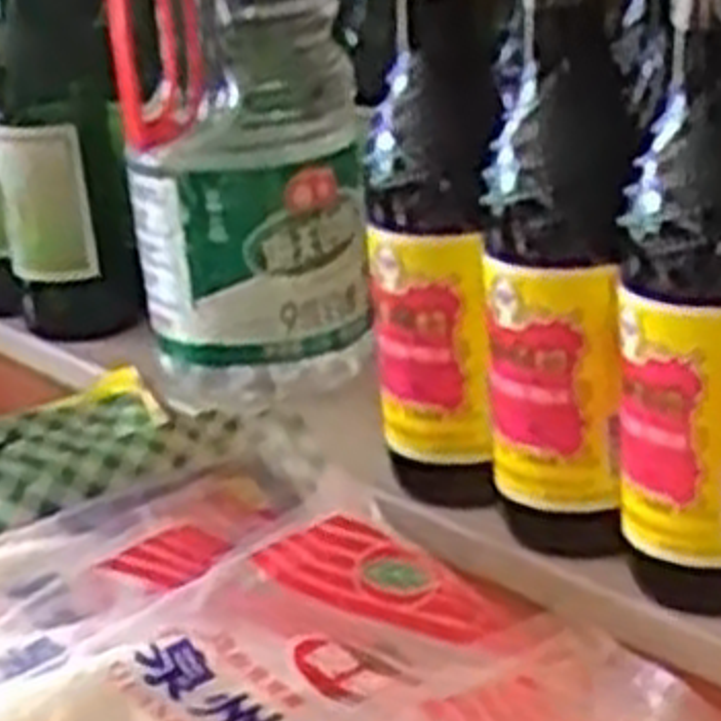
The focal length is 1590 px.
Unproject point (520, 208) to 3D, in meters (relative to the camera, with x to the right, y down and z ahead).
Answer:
(0.060, -0.057, 0.600)

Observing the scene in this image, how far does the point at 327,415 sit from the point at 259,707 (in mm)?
370

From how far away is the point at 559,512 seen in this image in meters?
0.633

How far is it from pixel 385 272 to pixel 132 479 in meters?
0.136

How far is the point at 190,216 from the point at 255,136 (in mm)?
59

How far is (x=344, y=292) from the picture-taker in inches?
32.03

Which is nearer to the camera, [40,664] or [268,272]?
[40,664]

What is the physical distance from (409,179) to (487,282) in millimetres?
72

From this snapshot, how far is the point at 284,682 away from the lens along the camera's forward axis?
48.2 cm

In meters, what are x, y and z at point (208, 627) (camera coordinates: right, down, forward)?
(-0.048, 0.084, 0.499)

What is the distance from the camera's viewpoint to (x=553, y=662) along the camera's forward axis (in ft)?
1.662

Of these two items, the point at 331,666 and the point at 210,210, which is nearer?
the point at 331,666

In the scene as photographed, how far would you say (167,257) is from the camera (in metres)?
0.799

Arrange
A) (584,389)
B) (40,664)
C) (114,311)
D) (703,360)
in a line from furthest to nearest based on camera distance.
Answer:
(114,311) > (584,389) > (703,360) > (40,664)

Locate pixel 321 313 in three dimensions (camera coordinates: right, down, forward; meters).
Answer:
(-0.019, -0.023, 0.807)

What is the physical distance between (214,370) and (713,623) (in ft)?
1.126

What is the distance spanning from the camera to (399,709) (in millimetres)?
463

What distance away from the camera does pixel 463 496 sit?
680mm

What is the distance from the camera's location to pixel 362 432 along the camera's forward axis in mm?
838

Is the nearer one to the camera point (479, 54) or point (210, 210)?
point (479, 54)

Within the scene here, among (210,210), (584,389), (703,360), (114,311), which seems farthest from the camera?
(114,311)

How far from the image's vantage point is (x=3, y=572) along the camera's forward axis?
1.787 feet

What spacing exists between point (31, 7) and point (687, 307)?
49.4cm
